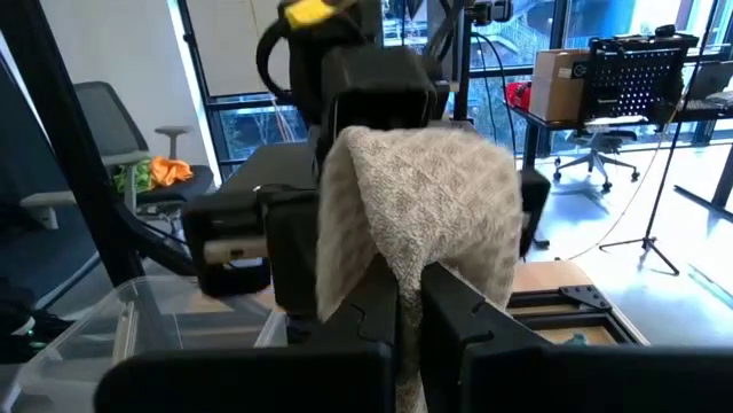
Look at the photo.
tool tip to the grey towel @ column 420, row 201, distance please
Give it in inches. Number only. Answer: 0.9
